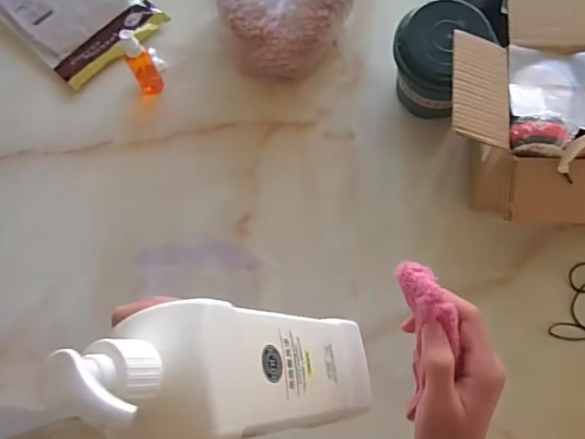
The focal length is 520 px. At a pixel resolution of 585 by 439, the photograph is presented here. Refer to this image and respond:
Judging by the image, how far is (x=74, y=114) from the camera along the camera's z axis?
32.93 inches

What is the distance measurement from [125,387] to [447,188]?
24.04 inches

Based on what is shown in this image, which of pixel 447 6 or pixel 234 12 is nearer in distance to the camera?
pixel 447 6

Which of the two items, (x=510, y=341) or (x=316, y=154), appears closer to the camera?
(x=510, y=341)

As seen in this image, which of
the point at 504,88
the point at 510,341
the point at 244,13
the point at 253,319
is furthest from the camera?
the point at 244,13

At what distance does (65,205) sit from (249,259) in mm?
302

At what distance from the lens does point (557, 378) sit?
26.32 inches

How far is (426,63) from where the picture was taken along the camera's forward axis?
69.4cm

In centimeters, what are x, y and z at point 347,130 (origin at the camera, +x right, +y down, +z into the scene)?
(8.8, -14.0, 80.7)

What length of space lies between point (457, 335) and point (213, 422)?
18.0 centimetres

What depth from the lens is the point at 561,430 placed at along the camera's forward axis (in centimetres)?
64.8

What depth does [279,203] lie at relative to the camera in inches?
30.10

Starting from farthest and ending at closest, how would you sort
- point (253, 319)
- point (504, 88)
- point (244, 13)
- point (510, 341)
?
point (244, 13)
point (510, 341)
point (504, 88)
point (253, 319)

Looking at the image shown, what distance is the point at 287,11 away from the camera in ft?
2.505

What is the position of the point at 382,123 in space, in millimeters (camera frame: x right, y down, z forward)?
(145, -152, 810)

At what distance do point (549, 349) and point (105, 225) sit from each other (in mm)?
664

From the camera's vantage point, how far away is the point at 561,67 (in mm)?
618

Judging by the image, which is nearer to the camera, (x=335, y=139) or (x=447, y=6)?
(x=447, y=6)

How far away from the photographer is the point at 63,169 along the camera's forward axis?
821 millimetres

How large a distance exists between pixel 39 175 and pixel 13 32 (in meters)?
0.251

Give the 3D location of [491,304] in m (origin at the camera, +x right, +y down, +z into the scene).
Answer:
(0.277, 0.117, 0.697)

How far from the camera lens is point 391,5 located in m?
0.851

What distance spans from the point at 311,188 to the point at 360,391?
0.397 metres
